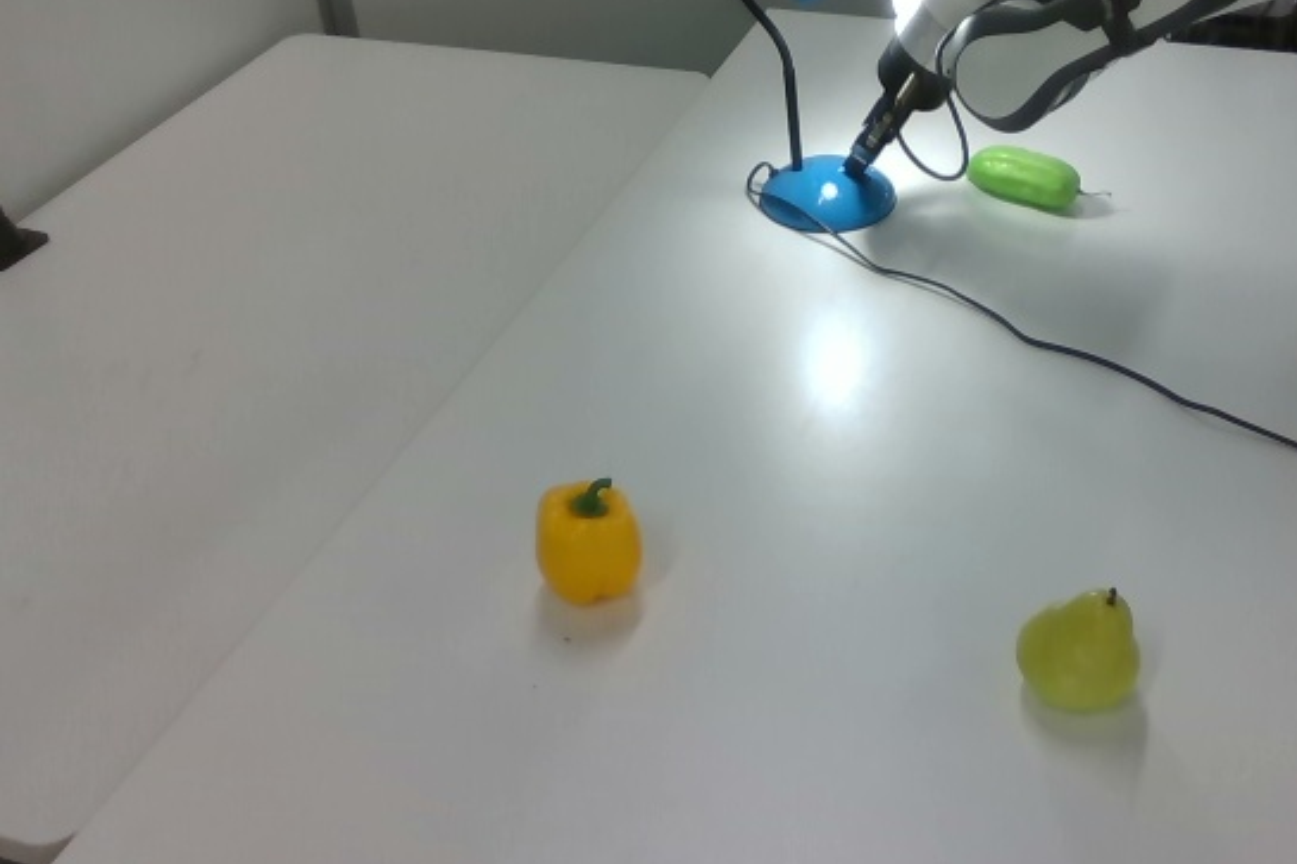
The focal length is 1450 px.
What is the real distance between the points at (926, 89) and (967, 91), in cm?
15.8
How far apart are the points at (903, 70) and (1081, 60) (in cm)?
24.0
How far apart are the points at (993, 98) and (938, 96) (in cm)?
18.4
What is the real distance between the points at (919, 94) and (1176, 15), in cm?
31.3
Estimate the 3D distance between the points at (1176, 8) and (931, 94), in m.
0.31
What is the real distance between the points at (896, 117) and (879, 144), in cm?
2.9
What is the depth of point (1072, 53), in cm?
112.3
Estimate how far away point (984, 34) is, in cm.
115.8
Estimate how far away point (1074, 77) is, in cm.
113.5
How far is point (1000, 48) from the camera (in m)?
1.15
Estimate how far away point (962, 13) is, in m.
1.26
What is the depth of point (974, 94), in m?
1.18
